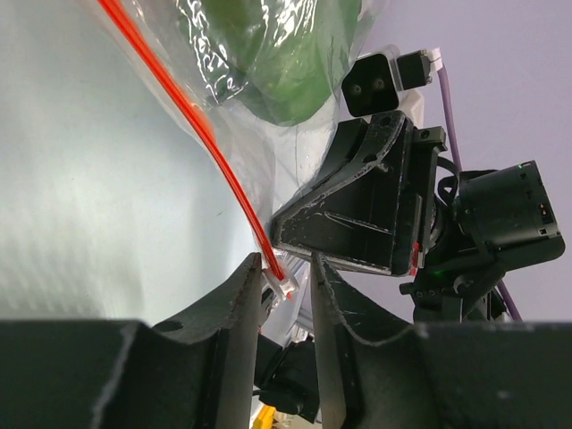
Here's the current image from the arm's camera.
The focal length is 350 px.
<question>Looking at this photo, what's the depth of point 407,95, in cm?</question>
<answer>approx. 24.9 centimetres</answer>
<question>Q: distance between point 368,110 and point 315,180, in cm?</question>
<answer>approx. 10.9 centimetres</answer>
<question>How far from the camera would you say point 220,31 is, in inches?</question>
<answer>approx. 3.9 inches</answer>
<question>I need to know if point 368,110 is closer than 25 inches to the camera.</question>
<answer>yes</answer>
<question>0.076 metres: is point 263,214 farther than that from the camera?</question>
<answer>yes</answer>
